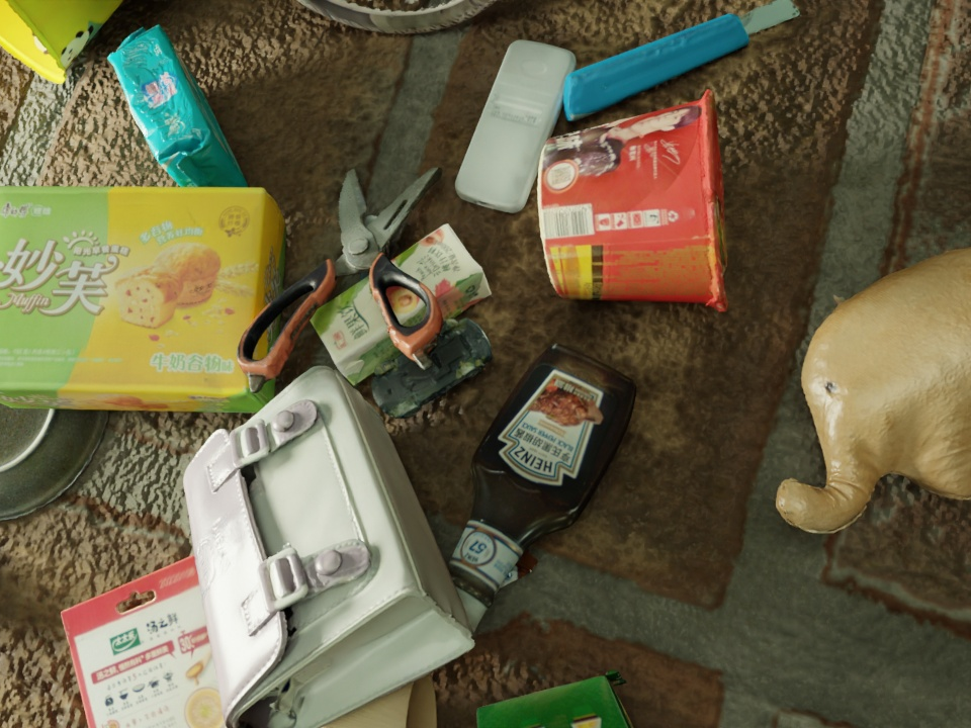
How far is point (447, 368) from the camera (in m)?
0.639
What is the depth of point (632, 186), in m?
0.553
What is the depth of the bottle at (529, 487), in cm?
60.1
